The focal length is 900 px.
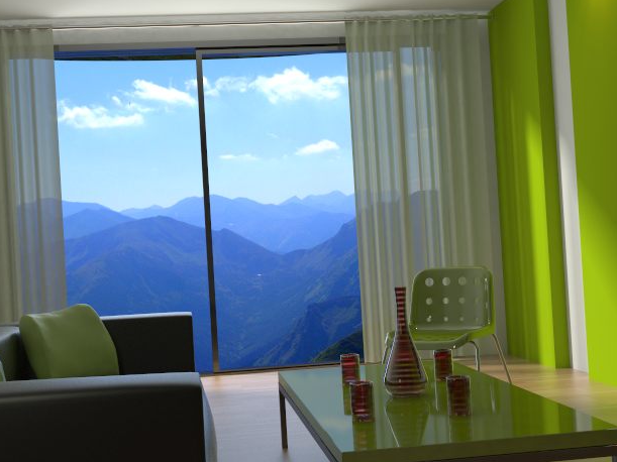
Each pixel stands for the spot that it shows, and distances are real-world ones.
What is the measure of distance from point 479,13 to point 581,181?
203cm

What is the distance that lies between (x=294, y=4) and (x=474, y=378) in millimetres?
3631

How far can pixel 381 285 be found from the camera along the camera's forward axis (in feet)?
21.7

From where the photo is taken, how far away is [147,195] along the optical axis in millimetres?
12616

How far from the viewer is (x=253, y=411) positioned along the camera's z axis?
5.05 meters

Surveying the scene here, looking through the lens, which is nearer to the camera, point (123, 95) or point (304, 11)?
point (304, 11)

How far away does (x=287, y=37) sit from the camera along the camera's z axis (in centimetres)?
672

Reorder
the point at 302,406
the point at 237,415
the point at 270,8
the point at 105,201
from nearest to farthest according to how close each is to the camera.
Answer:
the point at 302,406
the point at 237,415
the point at 270,8
the point at 105,201

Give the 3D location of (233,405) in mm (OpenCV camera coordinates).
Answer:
(-443, 1031, 5288)

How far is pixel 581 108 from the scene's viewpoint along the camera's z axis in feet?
17.8

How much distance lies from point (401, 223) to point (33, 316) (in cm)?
338

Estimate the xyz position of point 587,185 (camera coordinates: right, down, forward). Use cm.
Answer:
(167, -28, 540)

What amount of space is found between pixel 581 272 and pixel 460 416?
3.22 metres

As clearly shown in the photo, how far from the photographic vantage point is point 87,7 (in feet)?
20.1

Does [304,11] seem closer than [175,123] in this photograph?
Yes

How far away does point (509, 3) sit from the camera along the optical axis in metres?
6.48

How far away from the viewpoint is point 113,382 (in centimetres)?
199

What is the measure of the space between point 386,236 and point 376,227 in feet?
0.35

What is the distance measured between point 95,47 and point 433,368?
12.7 feet

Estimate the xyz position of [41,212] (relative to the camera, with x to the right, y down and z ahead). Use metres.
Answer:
(-1.88, -0.13, 6.29)

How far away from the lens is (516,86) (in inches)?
253

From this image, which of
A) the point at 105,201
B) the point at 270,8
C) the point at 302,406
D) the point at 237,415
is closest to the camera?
the point at 302,406

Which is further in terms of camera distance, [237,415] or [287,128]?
[287,128]
